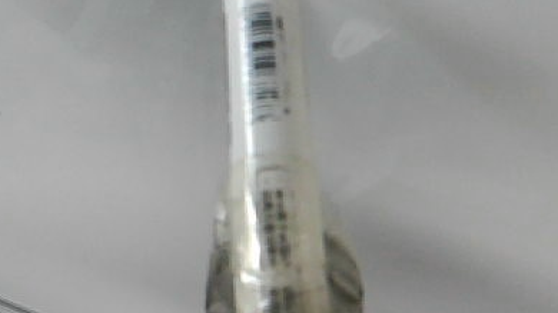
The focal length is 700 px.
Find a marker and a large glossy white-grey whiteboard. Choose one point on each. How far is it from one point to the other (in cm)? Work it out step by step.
Marker: pixel (273, 189), depth ≈ 11.6 cm
Large glossy white-grey whiteboard: pixel (527, 46), depth ≈ 15.5 cm
Offset in the image plane ≈ 6.4 cm
Depth offset = 15.5 − 11.6 = 3.9 cm
Straight-line distance = √(offset in the image plane² + depth offset²) = √(6.4² + 3.9²) = 7.5 cm
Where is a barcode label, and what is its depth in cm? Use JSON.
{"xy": [261, 17], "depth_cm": 12.8}
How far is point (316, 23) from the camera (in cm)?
16.9
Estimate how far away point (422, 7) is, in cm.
15.6
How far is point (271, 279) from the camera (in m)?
0.110
